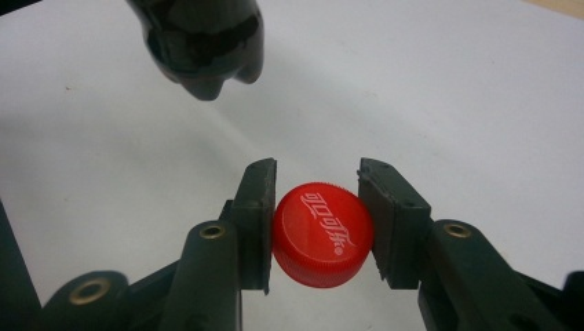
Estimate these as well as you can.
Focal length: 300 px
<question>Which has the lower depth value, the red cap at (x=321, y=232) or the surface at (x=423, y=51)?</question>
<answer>red cap at (x=321, y=232)</answer>
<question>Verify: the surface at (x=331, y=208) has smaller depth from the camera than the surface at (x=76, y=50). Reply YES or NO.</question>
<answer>YES</answer>
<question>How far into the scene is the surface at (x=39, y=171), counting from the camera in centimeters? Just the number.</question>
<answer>24.0</answer>
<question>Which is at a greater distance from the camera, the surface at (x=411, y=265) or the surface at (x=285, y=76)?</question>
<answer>surface at (x=285, y=76)</answer>
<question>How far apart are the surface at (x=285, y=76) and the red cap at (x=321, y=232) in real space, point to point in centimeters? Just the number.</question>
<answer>22.4</answer>
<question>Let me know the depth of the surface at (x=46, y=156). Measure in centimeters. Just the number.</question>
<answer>24.9</answer>
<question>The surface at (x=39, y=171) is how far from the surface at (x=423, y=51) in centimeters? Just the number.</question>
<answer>35.3</answer>
